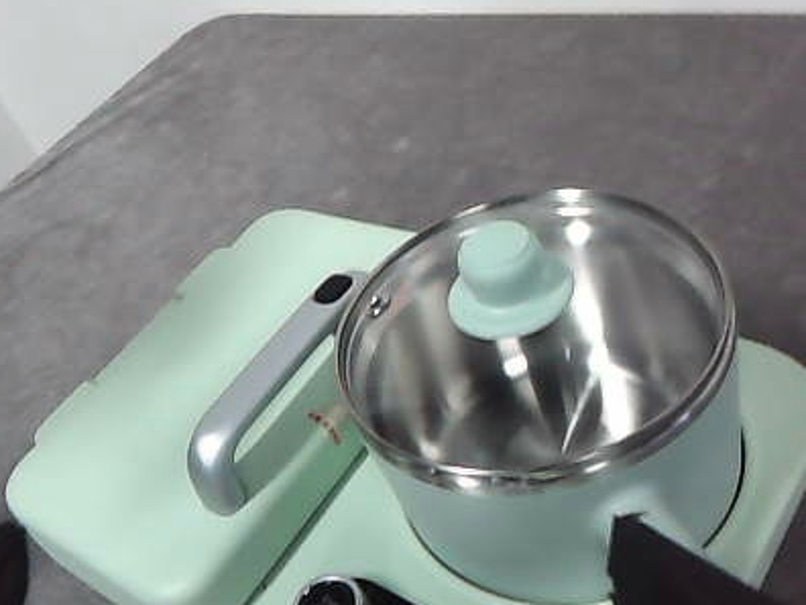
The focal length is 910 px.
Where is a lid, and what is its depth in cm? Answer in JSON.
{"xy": [538, 341], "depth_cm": 35.1}
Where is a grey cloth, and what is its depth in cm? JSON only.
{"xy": [792, 137], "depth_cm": 60.4}
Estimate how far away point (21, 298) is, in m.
0.799
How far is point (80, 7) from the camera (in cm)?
127.4
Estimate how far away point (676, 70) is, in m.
0.701
